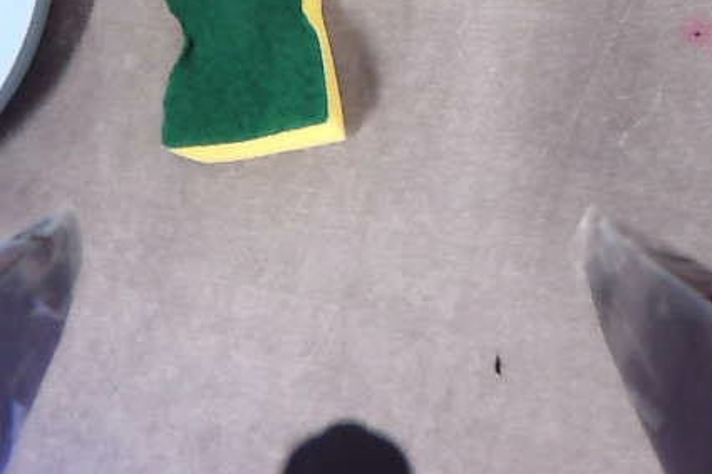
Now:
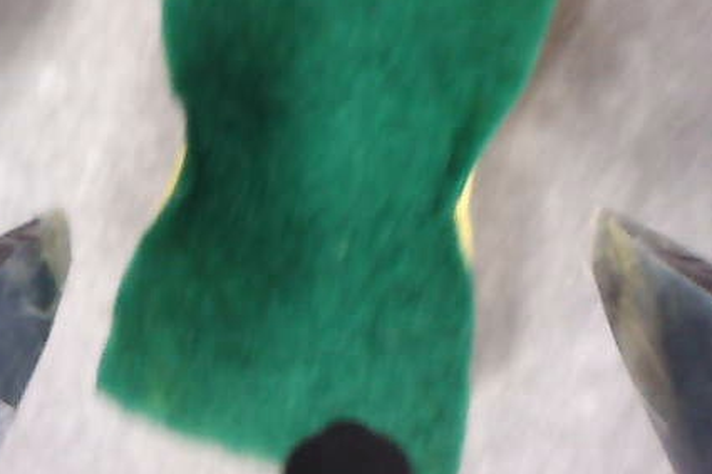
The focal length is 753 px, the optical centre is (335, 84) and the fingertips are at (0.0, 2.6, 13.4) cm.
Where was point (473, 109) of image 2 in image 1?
out of view
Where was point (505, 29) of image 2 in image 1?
out of view
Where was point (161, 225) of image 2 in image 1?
[177, 63]
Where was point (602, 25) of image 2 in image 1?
out of view
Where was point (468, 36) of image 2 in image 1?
out of view
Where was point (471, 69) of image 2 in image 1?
out of view
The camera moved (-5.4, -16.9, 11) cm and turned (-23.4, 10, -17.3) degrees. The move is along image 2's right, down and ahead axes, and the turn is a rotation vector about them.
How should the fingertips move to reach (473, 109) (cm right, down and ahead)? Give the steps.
Same point in image 1: out of view, so can't triangulate
Estimated depth ~ 12.0 cm
Right of the camera = (x - centre x) * depth / focal length = (473 - 335) * 12.0 / 753 = 2.2 cm
Down from the camera = (y - centre y) * depth / focal length = (109 - 84) * 12.0 / 753 = 0.4 cm
Offset = (right, down, depth) - fingertips = (2.2, 0.4, 12.0) - (0.0, 2.6, 13.4) = (2.2, -2.2, -1.4) cm
Is that point where the fingertips would close? no
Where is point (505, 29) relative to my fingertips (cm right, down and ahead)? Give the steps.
Same point in image 1: out of view, so can't triangulate
Estimated depth ~ 11.7 cm
Right of the camera = (x - centre x) * depth / focal length = (505 - 335) * 11.7 / 753 = 2.6 cm
Down from the camera = (y - centre y) * depth / focal length = (29 - 84) * 11.7 / 753 = -0.9 cm
Offset = (right, down, depth) - fingertips = (2.6, -0.9, 11.7) - (0.0, 2.6, 13.4) = (2.6, -3.5, -1.7) cm
Is that point where the fingertips would close? no
